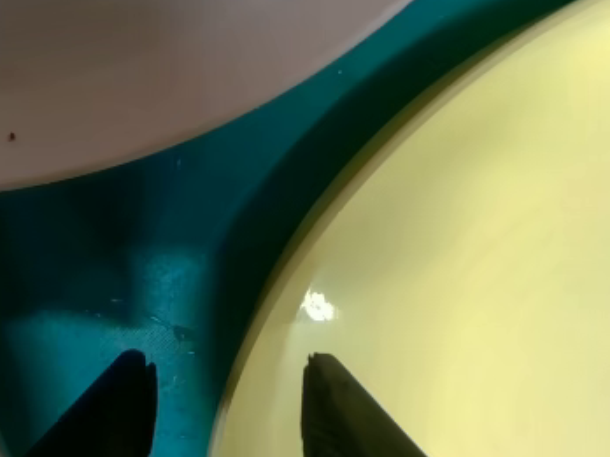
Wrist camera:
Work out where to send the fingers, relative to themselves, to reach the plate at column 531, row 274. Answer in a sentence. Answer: My fingers reach the plate at column 531, row 274 once I move 2.2 inches right, 0.5 inches up and 0.5 inches forward.
